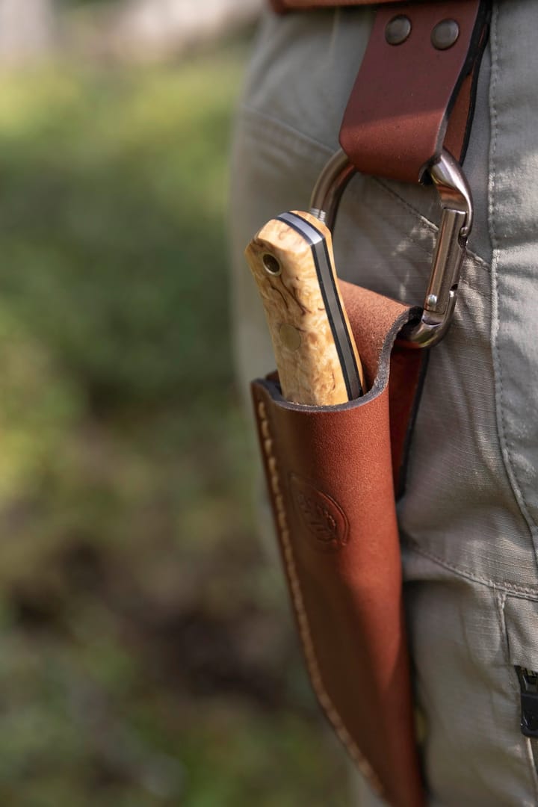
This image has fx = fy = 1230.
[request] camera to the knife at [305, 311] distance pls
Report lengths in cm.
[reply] 36 cm.
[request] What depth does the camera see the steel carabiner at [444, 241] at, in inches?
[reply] 14 in.
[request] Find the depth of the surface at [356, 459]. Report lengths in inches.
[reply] 15 in.
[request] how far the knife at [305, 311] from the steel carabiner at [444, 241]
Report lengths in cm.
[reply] 4 cm.
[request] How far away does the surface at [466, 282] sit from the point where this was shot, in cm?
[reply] 36 cm.
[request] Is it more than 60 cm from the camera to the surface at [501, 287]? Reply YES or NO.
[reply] NO.
